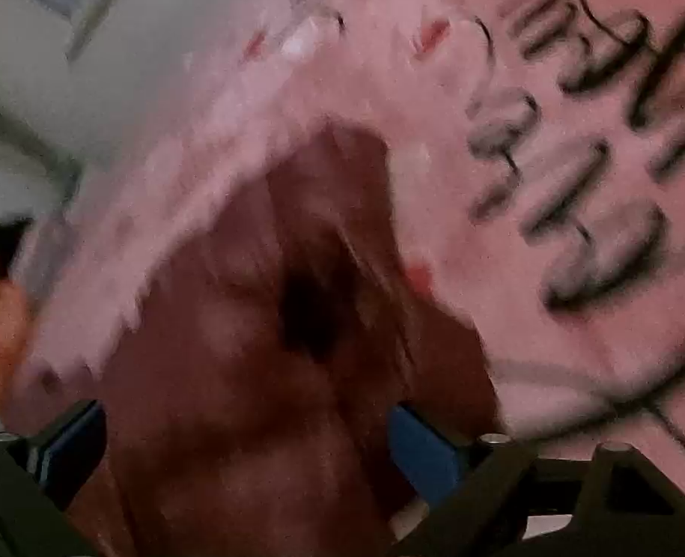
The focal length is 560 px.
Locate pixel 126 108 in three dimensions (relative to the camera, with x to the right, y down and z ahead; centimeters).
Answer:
(-97.3, -78.7, 230.6)

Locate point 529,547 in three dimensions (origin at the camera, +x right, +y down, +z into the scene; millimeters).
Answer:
(23, 32, 59)

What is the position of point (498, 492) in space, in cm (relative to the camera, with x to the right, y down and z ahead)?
(2.4, 3.1, 7.6)

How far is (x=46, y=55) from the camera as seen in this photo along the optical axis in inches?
84.05

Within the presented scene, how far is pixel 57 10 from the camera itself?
6.829ft

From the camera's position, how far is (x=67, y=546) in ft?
0.185

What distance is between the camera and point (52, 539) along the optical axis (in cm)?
5.7

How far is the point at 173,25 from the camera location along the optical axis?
2.122 m

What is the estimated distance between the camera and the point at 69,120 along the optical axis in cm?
230.3

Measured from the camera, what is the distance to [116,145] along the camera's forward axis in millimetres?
2396

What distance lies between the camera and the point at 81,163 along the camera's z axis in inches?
95.71

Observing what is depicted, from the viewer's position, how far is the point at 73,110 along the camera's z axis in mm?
2279
